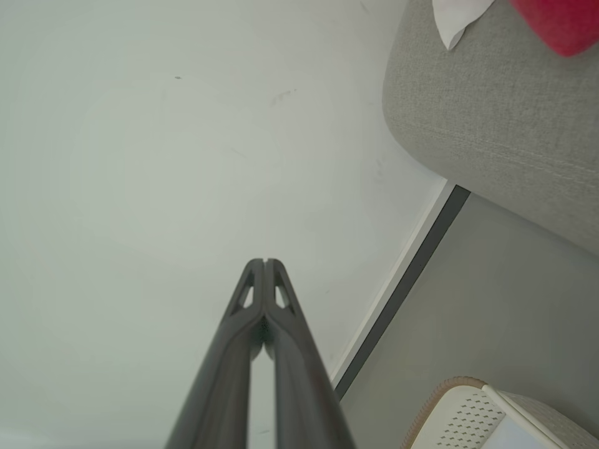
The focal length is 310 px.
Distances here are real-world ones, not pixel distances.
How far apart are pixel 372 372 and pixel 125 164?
0.764 meters

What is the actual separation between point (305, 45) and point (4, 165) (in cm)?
55.1

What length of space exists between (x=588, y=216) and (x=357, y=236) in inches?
18.62

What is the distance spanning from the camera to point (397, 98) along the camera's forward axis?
0.372 metres

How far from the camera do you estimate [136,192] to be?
53.4cm

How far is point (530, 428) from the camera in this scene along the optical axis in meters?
0.313

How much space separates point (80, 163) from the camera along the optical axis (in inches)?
19.60

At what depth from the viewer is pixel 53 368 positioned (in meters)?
0.652

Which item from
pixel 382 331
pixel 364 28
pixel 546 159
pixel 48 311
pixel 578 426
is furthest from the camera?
pixel 382 331

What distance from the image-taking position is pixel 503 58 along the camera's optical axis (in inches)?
8.75

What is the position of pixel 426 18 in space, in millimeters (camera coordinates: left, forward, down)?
(-121, 316, -199)

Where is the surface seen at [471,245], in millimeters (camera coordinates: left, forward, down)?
(-342, 639, 44)

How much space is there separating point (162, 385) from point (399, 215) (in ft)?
2.381

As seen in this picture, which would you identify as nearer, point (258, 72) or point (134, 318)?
point (258, 72)

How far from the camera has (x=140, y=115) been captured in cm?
49.0

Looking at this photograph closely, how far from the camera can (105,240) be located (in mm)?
558

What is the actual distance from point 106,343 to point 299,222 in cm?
54.1

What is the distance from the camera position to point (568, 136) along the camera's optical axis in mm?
183

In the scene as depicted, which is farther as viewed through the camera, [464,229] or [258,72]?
[464,229]

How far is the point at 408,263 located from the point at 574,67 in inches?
21.97

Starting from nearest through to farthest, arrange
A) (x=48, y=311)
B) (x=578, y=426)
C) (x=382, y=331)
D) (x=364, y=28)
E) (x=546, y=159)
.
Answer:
(x=546, y=159), (x=578, y=426), (x=364, y=28), (x=48, y=311), (x=382, y=331)

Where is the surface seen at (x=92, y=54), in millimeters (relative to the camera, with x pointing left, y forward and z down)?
(317, 445, -262)

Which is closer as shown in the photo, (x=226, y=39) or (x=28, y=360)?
(x=226, y=39)
